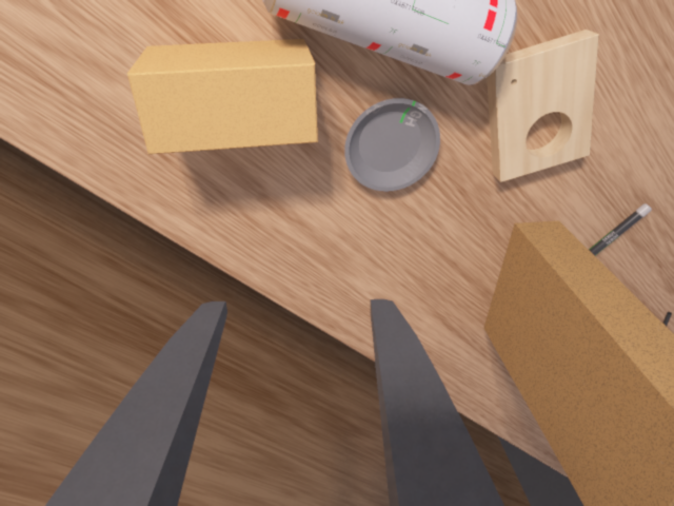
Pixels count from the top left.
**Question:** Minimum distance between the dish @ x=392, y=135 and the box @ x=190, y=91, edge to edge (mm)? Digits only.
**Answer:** 30

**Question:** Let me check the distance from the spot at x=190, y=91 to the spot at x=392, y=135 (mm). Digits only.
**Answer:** 147

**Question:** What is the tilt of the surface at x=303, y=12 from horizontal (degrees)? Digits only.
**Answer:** 44

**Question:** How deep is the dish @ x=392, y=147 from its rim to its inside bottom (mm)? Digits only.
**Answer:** 8

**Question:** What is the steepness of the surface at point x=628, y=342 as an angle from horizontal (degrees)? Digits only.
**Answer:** 90

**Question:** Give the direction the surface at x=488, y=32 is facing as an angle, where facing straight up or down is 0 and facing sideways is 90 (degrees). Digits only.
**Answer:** 11

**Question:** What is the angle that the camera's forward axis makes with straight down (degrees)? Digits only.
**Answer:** 37

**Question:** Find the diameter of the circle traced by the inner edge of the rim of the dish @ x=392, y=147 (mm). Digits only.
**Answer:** 62

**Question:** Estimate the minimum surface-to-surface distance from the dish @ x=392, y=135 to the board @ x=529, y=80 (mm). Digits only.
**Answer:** 40

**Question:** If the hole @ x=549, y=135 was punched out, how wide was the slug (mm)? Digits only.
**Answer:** 34

